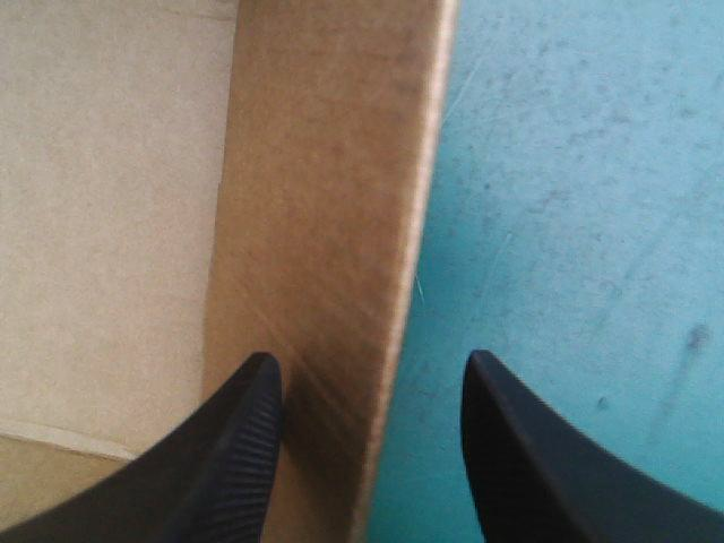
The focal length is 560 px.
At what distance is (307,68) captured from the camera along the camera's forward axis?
128mm

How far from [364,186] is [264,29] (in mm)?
82

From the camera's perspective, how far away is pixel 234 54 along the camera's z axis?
0.191 metres

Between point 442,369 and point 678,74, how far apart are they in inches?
4.96

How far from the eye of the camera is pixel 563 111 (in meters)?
0.187

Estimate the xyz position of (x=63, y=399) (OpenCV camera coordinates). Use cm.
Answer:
(-11.6, 6.1, 22.0)

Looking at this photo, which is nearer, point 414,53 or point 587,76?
point 414,53

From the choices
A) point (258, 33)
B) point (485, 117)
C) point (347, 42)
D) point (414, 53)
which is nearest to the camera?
point (414, 53)

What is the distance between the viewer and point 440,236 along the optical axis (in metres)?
0.197

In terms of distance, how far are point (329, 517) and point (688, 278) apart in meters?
0.148

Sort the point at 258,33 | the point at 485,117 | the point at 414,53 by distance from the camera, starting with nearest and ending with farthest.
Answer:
the point at 414,53 → the point at 258,33 → the point at 485,117

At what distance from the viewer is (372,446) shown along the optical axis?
0.098 meters

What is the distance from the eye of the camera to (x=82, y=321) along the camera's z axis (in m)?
0.215

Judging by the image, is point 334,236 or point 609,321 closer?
point 334,236

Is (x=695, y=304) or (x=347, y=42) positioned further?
(x=695, y=304)

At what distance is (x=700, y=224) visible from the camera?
0.616ft

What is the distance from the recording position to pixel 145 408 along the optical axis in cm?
21.8

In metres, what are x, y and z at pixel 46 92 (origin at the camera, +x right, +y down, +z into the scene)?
(-0.113, -0.055, 0.203)

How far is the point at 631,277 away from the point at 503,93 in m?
0.077

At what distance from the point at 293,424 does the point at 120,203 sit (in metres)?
0.123

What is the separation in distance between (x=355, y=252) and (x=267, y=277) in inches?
1.99

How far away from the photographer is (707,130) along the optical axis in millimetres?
184

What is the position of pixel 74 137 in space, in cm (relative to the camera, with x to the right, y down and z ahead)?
(-10.4, -3.9, 20.5)
